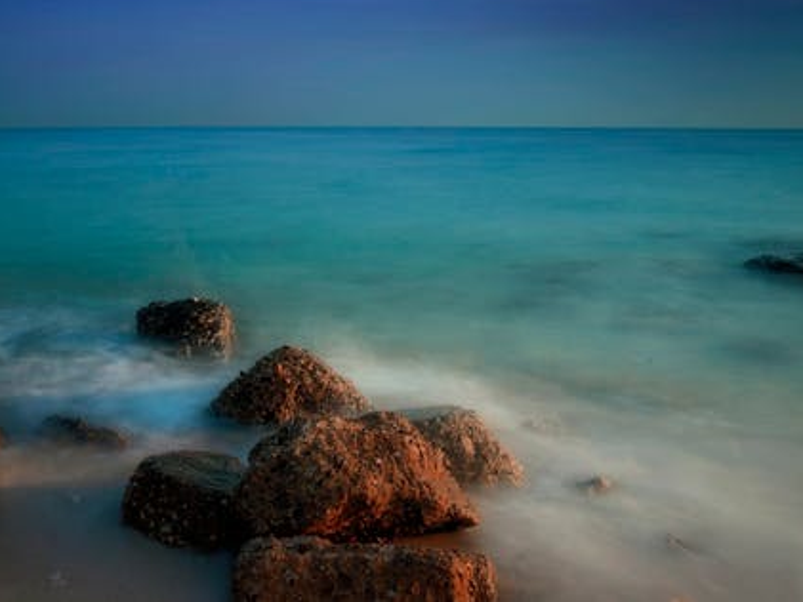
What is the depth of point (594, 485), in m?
4.988
